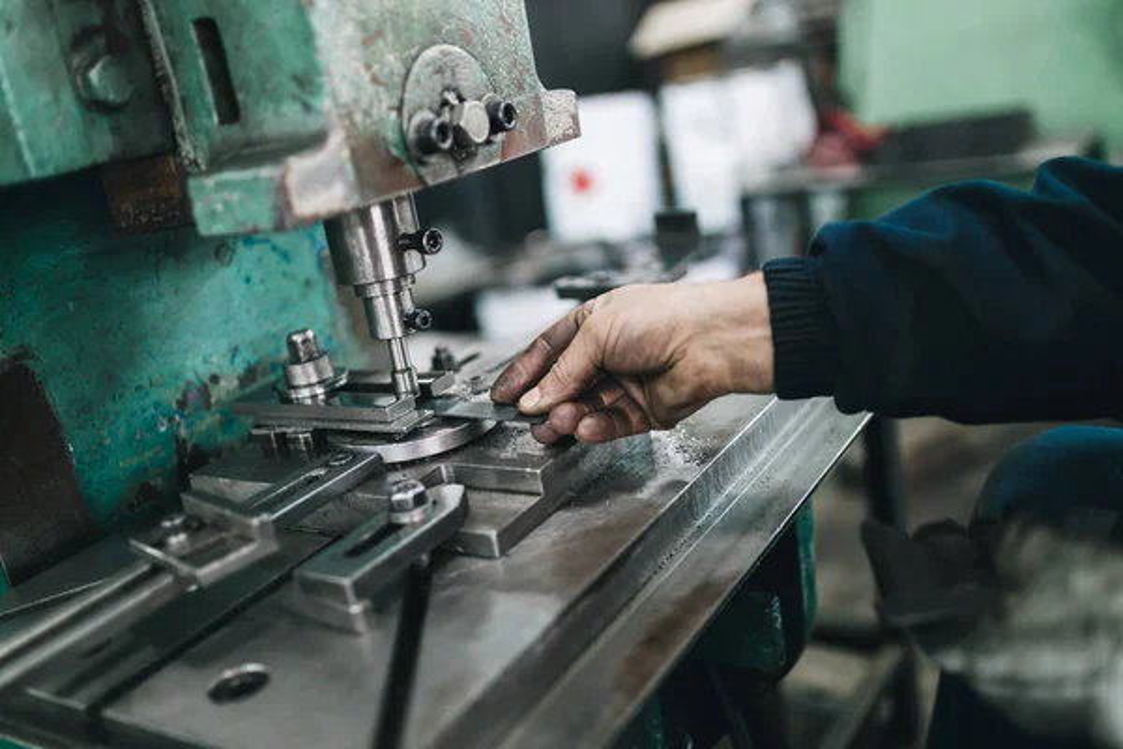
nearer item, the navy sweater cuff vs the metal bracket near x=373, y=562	The metal bracket.
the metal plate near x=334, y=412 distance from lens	32.5 inches.
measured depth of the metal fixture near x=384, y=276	30.4 inches.
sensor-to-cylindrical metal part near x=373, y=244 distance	30.1 inches.
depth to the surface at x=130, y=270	34.4 inches.
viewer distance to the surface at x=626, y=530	29.2 inches.
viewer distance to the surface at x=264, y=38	27.2 inches.
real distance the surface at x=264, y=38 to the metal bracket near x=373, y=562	10.5 inches.
